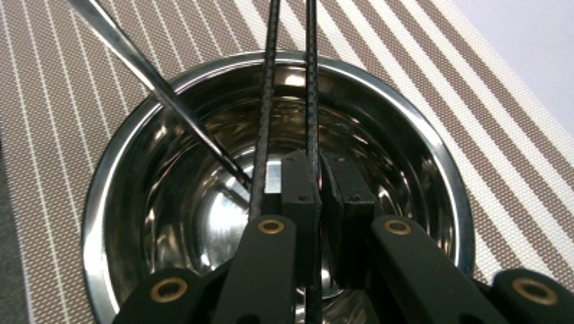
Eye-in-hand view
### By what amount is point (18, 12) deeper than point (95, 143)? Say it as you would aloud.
twenty-nine millimetres

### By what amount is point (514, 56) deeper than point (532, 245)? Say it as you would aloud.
fifty millimetres

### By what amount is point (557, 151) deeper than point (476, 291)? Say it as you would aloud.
one hundred thirty-five millimetres

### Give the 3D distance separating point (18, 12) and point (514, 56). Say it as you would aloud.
three hundred twenty-nine millimetres

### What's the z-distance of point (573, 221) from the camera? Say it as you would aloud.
one hundred seventy-one millimetres

